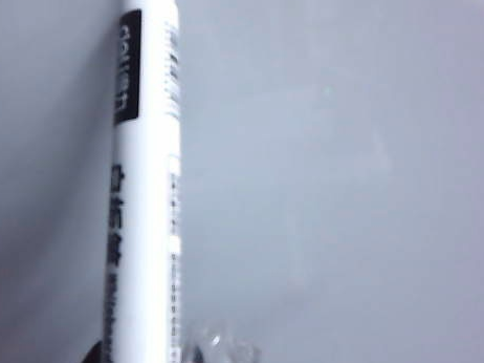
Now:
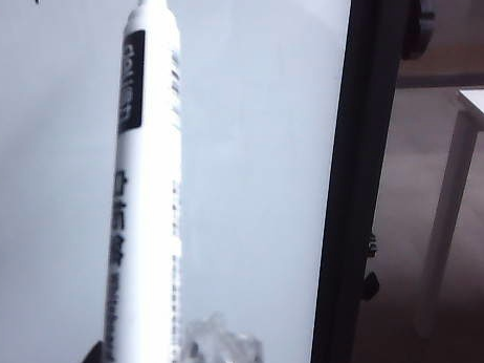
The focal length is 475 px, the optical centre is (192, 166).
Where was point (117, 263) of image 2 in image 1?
on the gripper
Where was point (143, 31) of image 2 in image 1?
moved
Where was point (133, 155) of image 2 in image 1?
moved
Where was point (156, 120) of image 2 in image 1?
moved
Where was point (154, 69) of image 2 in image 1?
moved
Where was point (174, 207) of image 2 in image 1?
moved
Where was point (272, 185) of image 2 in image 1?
out of view
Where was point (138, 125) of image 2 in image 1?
moved
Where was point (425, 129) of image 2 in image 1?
out of view
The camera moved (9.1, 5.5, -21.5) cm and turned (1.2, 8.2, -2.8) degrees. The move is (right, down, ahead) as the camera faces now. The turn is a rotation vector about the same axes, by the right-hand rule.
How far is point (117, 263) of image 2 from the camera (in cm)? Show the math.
Match in image 1: it moves with the camera, so can't triangulate
Depth ~ 8.8 cm
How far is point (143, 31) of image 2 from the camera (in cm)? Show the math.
Match in image 1: it moved, so can't triangulate
Depth ~ 10.7 cm
